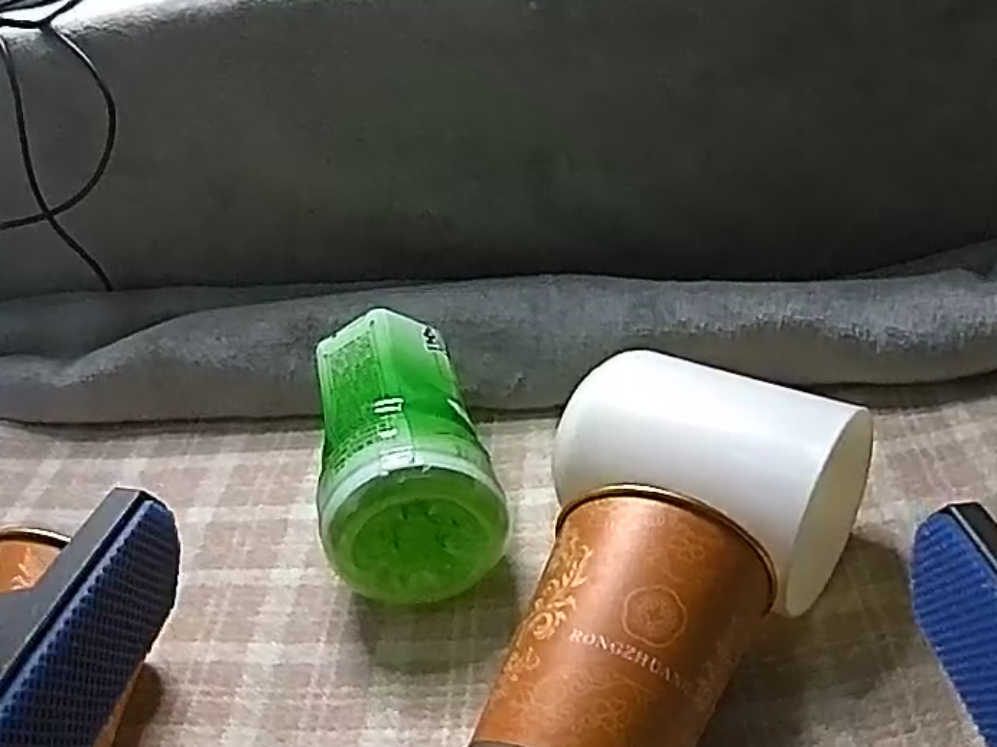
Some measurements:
| the green canister est. width | 5.8 centimeters |
| the green canister depth | 28.0 centimeters |
